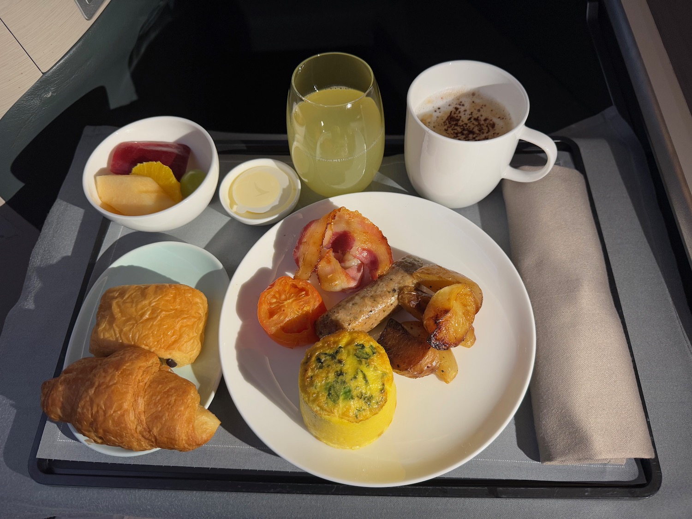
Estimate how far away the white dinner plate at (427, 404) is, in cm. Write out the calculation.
Opposite edges: (219, 339), (535, 339)
True span ~ 22.5 cm
Span in pixels = 535 - 219 = 316 px
Focal length ~ 520 px
Depth = focal length * true span / span in pixels = 520 * 22.5 / 316 = 37.0 cm
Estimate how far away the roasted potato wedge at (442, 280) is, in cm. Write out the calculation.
Opposite edges: (416, 270), (482, 301)
True span ~ 5.3 cm
Span in pixels = sqrt((482 - 416)**2 + (301 - 270)**2) = 73 px
Depth = focal length * true span / span in pixels = 520 * 5.3 / 73 = 37.8 cm
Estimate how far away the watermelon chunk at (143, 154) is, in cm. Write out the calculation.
Opposite edges: (110, 154), (188, 162)
True span ~ 6.7 cm
Span in pixels = sqrt((188 - 110)**2 + (162 - 154)**2) = 78 px
Depth = focal length * true span / span in pixels = 520 * 6.7 / 78 = 44.7 cm
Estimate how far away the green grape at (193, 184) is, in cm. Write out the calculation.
Opposite edges: (204, 172), (182, 197)
True span ~ 2.8 cm
Span in pixels = sqrt((204 - 182)**2 + (197 - 172)**2) = 33 px
Depth = focal length * true span / span in pixels = 520 * 2.8 / 33 = 44.1 cm
